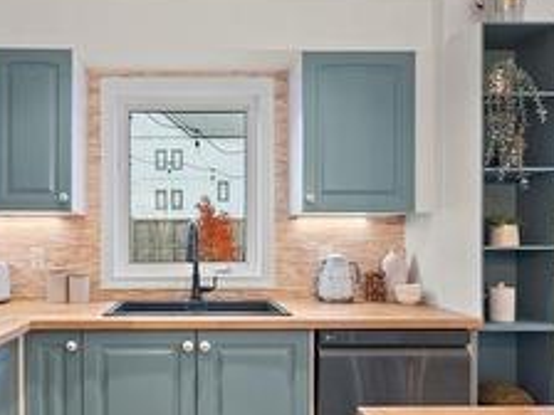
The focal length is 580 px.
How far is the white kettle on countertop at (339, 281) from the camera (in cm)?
286.1
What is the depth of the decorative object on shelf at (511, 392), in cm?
251.4
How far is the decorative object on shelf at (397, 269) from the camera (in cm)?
287.7
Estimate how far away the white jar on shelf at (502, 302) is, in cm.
250.8
